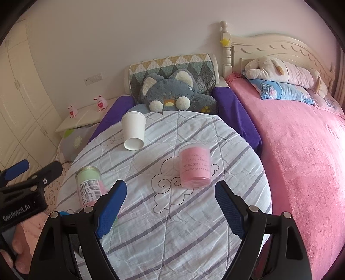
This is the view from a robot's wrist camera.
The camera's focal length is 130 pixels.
[INFO] the cup located at (x=133, y=134) camera range: 32 centimetres.
[INFO] the cup located at (x=133, y=134) measured length: 11 centimetres.
